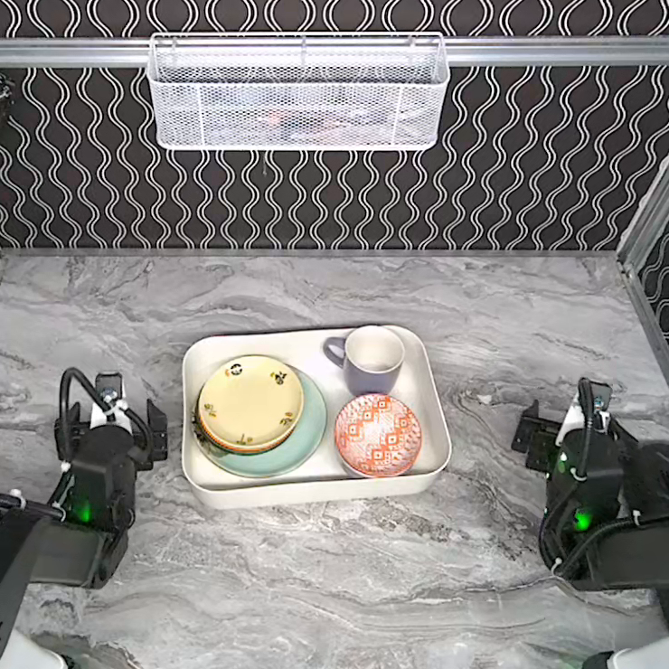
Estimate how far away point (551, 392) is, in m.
1.044
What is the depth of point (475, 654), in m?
0.814
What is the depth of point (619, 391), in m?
1.043
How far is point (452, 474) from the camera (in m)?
0.959
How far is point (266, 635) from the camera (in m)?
0.828
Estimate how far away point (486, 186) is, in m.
1.164
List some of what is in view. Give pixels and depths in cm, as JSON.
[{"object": "red white patterned bowl", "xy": [377, 434], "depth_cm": 94.8}, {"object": "purple mug white inside", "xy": [372, 357], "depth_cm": 105.1}]
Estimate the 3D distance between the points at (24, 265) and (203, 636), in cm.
72.5
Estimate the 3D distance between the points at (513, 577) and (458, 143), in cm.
65.9
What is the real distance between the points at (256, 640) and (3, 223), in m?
0.839
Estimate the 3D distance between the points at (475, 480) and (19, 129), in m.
0.878
